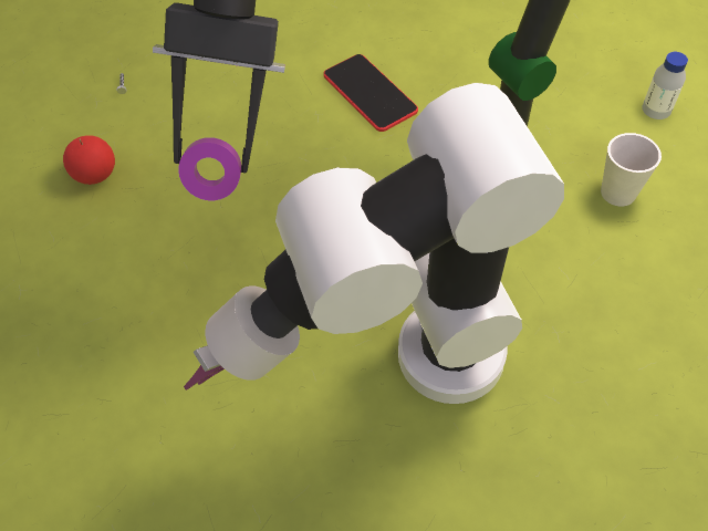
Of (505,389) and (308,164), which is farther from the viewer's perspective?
(308,164)

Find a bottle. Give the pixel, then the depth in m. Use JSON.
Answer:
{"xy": [665, 86], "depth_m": 1.140}

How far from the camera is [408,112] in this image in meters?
1.203

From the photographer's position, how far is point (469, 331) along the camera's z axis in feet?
2.658

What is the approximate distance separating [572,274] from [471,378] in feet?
0.744

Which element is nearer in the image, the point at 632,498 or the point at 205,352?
the point at 205,352

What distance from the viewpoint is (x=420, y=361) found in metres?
0.938

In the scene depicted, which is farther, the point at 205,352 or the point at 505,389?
the point at 505,389

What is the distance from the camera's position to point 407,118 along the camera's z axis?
3.951 feet

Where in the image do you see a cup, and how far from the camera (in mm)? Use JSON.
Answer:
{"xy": [633, 157], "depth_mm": 1088}

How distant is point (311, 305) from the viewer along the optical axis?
654mm

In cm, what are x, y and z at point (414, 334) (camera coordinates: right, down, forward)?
(7.4, 8.4, 95.8)

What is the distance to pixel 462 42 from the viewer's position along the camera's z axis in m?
1.299

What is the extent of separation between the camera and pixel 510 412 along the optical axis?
93.5 cm

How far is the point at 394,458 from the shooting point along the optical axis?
0.908 metres

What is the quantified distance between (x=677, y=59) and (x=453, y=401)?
60.2 cm

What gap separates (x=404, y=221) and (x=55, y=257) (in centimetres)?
62.1

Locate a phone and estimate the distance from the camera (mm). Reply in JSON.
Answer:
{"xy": [371, 93], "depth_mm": 1228}

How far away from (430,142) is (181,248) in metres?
0.519

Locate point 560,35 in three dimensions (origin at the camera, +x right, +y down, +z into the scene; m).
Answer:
(0.343, -0.381, 1.302)
